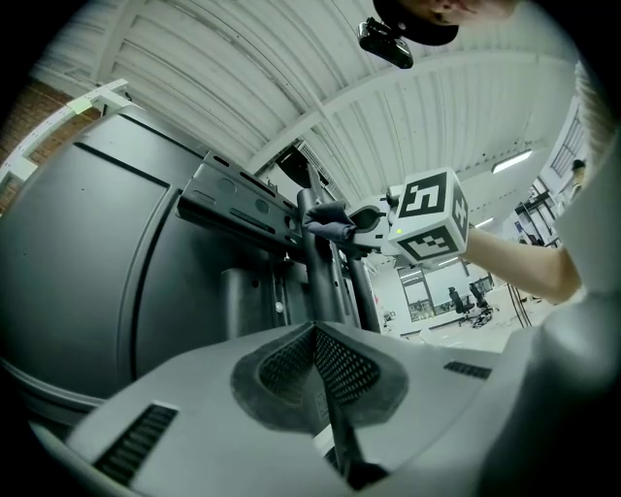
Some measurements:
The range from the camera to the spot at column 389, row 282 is 490.1 centimeters.
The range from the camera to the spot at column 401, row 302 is 447.5 centimeters.
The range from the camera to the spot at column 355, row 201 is 226.1 centimeters.
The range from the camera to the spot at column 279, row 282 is 26.3 centimeters.
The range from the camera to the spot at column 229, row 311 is 18.4 centimeters.
